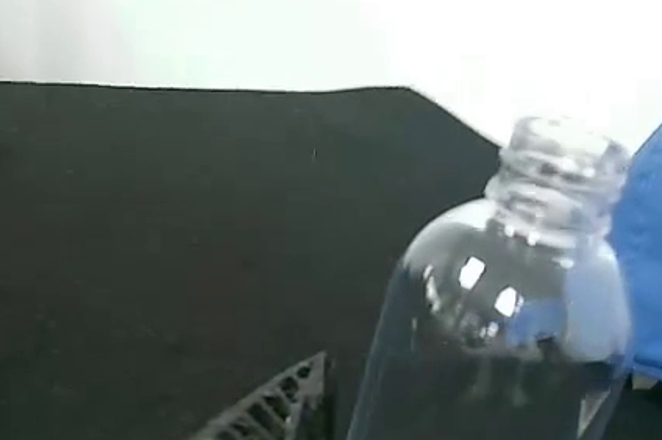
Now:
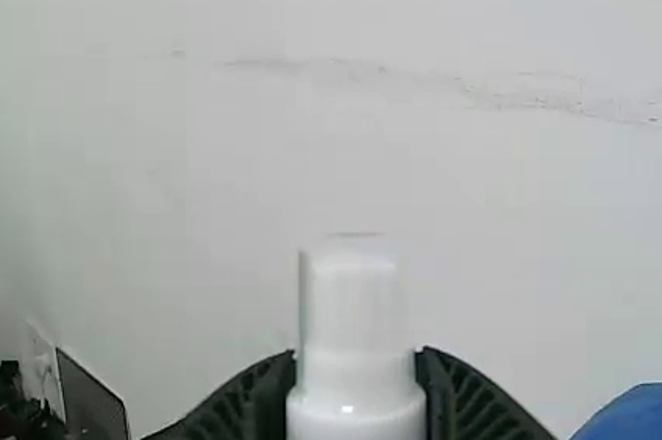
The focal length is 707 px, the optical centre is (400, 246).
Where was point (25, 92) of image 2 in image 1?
out of view
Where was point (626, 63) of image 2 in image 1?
out of view
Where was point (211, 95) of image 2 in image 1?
out of view
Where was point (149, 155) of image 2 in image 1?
out of view
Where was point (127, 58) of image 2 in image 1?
out of view
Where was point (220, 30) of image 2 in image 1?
out of view
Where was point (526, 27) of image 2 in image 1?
out of view
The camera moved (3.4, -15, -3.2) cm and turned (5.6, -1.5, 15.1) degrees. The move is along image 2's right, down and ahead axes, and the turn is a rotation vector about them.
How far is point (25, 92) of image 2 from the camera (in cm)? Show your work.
Match in image 1: out of view, so can't triangulate
Estimated depth ~ 94.3 cm
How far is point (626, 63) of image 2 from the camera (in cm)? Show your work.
Match in image 1: out of view, so can't triangulate
Estimated depth ~ 38.2 cm
